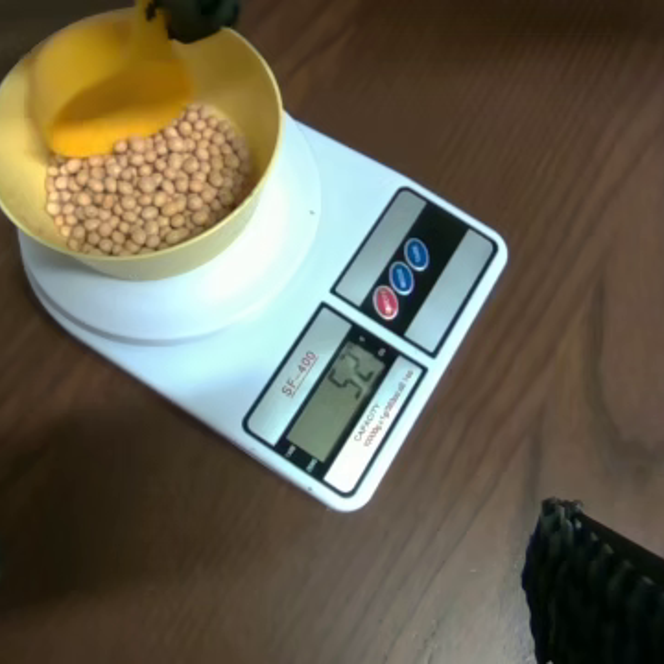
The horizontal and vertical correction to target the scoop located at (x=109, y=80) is three inches to the left and two inches up.
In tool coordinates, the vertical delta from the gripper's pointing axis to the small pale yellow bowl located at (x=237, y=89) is two inches up.
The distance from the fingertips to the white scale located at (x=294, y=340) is seven inches.
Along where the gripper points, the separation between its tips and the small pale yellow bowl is eight inches.
